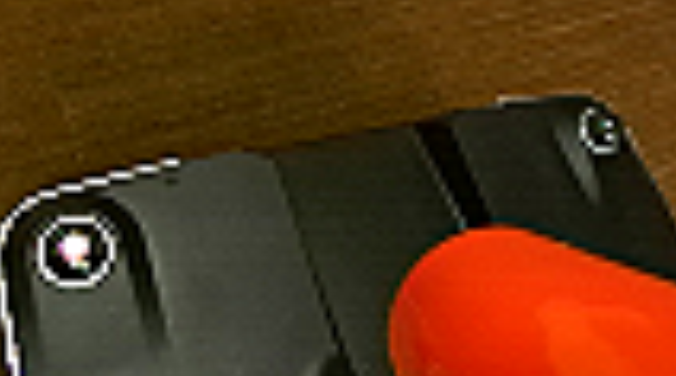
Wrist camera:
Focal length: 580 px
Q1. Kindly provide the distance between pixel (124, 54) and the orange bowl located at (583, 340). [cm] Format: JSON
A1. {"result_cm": 59.8}

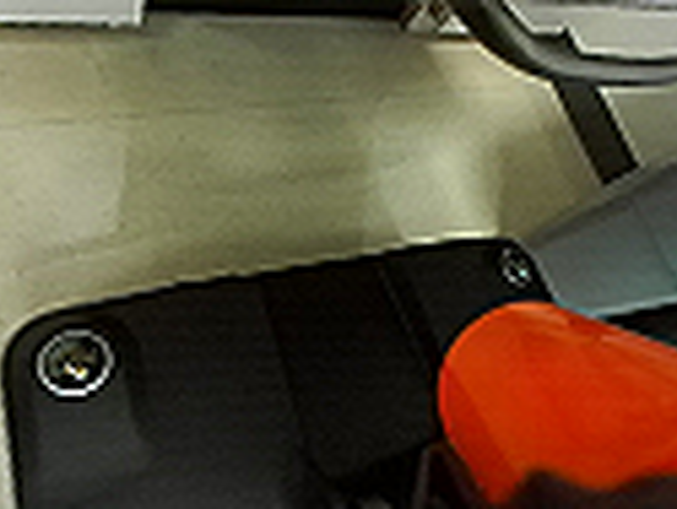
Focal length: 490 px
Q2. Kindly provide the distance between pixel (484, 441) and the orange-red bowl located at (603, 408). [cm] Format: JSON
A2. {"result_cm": 3.4}

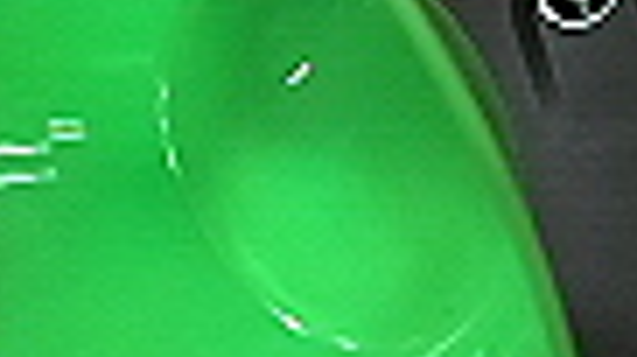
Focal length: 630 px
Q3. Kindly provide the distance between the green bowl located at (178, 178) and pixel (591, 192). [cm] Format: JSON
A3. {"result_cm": 29.3}

